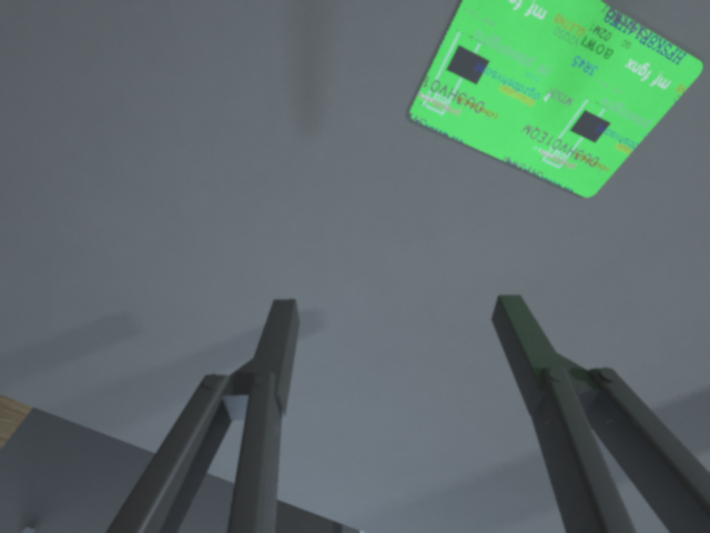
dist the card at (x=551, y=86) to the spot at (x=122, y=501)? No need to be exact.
I get 2442 mm.

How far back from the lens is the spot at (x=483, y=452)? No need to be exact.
Somewhere near 285 mm.

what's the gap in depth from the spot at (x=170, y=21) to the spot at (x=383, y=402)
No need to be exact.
My estimate is 126 mm.

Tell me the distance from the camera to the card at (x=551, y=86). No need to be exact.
It's 130 mm away.

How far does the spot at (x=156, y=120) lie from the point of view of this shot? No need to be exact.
Its depth is about 139 mm.

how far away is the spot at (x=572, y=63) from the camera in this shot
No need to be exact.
The depth is 126 mm.

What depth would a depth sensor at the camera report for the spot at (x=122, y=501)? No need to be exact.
Depth: 1849 mm.

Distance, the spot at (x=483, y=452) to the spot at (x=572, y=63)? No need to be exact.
~265 mm

